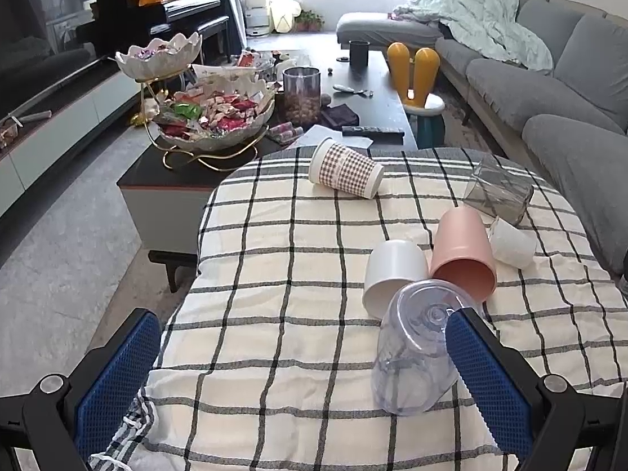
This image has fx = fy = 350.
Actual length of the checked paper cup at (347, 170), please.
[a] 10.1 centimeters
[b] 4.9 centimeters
[a]
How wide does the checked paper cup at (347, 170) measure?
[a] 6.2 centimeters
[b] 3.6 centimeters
[a]
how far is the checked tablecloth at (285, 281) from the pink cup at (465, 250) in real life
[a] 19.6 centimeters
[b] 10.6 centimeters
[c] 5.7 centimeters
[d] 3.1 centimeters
[a]
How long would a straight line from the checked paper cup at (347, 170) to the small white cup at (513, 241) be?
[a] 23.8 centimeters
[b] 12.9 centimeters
[a]
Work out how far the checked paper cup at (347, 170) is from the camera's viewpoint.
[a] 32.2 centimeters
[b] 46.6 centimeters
[b]
